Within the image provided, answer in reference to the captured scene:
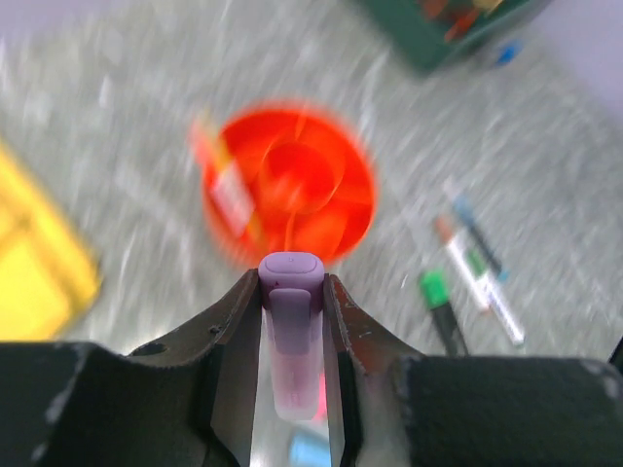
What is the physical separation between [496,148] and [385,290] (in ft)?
0.892

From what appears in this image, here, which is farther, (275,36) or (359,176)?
(275,36)

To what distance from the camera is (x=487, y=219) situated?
484 mm

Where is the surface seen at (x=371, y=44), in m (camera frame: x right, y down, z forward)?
(0.083, -0.259, 0.511)

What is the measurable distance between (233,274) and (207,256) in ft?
0.101

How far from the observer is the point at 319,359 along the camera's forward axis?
16.9 centimetres

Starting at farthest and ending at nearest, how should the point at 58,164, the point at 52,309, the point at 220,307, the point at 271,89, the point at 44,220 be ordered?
the point at 271,89
the point at 58,164
the point at 44,220
the point at 52,309
the point at 220,307

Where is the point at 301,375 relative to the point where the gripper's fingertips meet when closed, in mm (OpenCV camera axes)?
(2, 44, 21)

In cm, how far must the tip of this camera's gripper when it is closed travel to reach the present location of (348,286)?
26.7

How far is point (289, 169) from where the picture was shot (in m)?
0.333

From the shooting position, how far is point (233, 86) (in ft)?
1.433

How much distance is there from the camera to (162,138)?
0.397m

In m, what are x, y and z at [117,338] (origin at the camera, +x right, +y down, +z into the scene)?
(-0.171, 0.091, 0.336)

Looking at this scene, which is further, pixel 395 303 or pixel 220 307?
pixel 395 303

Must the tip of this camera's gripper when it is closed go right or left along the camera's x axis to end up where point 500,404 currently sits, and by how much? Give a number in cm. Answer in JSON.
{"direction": "right", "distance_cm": 2.2}

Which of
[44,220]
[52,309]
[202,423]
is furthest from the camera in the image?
[44,220]

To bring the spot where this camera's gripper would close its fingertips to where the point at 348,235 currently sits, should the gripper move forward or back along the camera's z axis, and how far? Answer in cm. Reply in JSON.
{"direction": "forward", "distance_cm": 19.7}

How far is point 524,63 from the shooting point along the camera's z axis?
0.588m

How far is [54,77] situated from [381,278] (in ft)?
1.310

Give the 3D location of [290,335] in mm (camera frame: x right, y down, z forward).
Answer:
(-8, 39, 148)

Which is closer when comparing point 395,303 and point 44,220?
point 44,220

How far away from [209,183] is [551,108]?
21.60 inches

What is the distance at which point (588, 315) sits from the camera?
48.7cm

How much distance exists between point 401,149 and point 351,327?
1.379 ft

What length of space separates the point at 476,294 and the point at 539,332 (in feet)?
0.330

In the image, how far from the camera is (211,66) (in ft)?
1.431

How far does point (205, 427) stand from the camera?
0.065 metres
